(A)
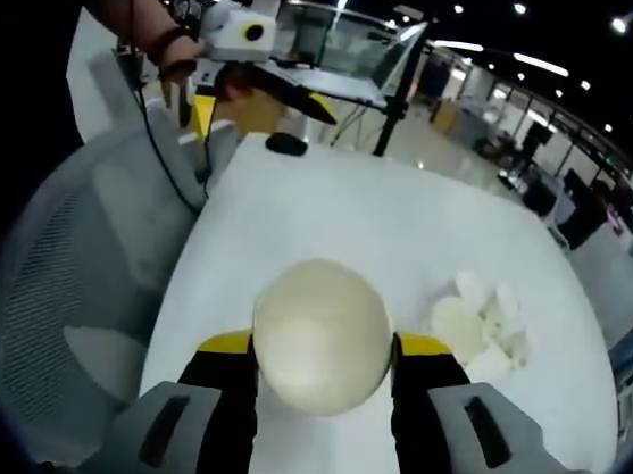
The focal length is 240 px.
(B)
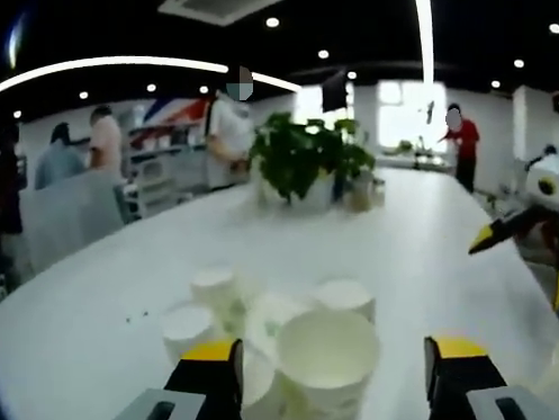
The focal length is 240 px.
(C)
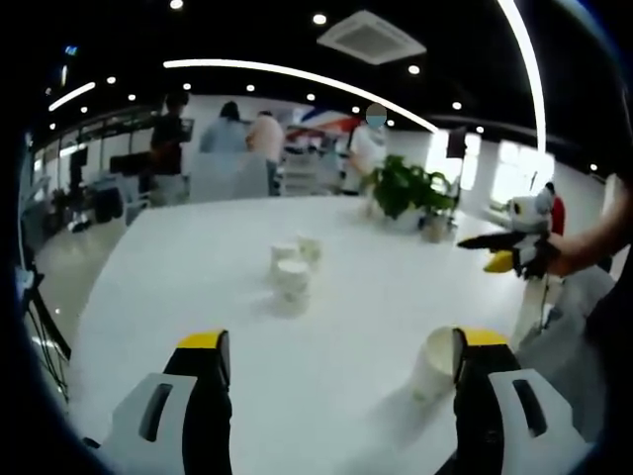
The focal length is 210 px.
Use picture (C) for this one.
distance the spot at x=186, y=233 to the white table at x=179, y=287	30.6cm
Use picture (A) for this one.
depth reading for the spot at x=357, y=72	452.9cm
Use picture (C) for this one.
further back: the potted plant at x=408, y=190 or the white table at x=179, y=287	the potted plant
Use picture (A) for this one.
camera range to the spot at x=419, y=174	63.2cm
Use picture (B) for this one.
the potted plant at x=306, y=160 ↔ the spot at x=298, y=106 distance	504.1cm
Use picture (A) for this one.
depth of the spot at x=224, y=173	42.4cm
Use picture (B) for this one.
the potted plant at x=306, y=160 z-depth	64.9cm
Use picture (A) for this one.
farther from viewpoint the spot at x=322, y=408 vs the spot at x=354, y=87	the spot at x=354, y=87
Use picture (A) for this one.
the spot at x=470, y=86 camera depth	378.0cm
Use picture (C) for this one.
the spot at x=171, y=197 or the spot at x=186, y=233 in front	the spot at x=186, y=233
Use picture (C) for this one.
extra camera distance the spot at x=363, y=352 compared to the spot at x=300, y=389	6.9cm
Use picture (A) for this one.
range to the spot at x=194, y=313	23.5cm
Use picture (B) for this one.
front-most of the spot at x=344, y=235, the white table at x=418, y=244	the white table at x=418, y=244
